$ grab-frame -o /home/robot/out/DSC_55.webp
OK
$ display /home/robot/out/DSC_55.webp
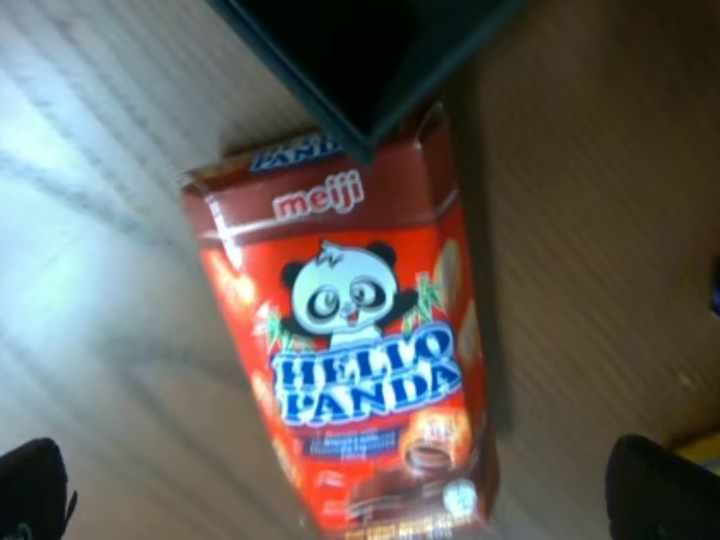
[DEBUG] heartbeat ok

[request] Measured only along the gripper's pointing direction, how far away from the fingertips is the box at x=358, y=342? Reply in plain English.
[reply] 6.7 cm in the pointing direction.
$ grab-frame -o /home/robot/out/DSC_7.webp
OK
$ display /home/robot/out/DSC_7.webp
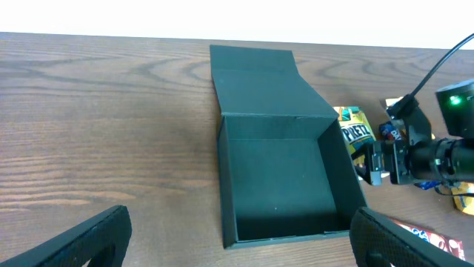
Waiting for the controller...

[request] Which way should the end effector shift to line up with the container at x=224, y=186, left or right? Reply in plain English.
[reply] My answer: left.
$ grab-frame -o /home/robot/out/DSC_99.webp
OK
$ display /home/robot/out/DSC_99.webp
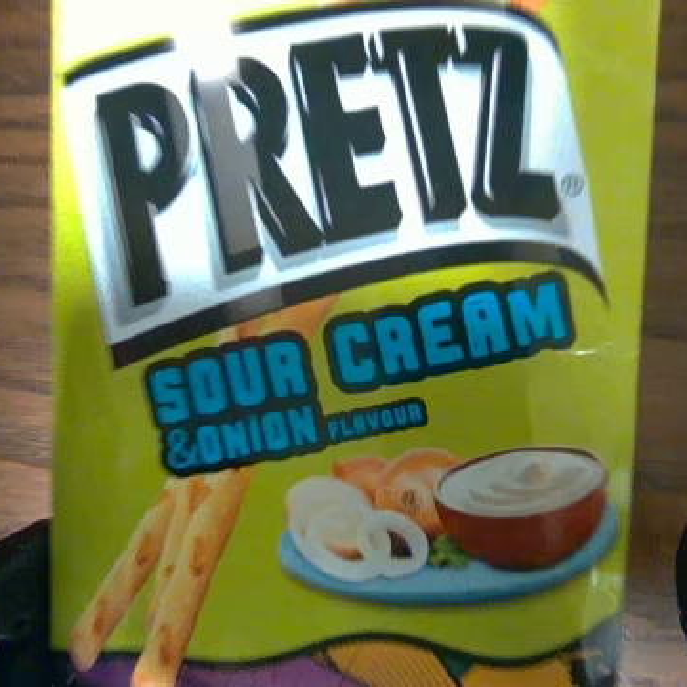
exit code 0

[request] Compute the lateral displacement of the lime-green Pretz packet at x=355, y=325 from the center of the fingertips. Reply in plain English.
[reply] From here, 0.1 cm left.
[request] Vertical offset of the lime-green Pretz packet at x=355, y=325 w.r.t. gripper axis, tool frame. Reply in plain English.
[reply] A correction of 4.2 cm up.
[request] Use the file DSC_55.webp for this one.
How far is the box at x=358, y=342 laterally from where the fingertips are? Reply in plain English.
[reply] Estimate: 0.9 cm right.
